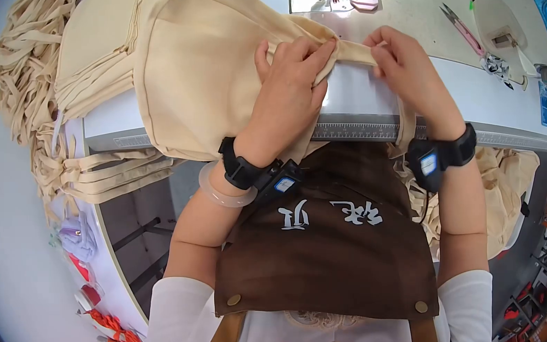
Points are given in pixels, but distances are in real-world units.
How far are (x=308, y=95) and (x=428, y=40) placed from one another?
0.719ft

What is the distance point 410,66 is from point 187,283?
338 mm

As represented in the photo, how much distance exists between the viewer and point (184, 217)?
0.905ft

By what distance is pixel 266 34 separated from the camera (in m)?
0.23

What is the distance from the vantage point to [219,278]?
19.8 cm

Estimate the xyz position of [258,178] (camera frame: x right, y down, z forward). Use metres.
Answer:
(-0.017, 0.009, 0.258)

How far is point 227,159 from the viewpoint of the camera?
0.24 m

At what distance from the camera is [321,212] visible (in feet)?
0.89

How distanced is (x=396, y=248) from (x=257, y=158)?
18.5 cm

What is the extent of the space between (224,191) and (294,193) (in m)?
0.12

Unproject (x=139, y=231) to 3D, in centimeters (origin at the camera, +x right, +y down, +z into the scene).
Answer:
(-76.9, 35.0, 101.3)

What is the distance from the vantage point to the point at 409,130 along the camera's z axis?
0.23 m

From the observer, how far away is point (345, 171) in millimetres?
403

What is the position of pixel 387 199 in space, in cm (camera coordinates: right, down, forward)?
(22.3, 5.8, 37.5)

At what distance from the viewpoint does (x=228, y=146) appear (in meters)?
0.24

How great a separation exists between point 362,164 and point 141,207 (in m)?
1.43

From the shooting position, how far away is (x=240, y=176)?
23.4cm
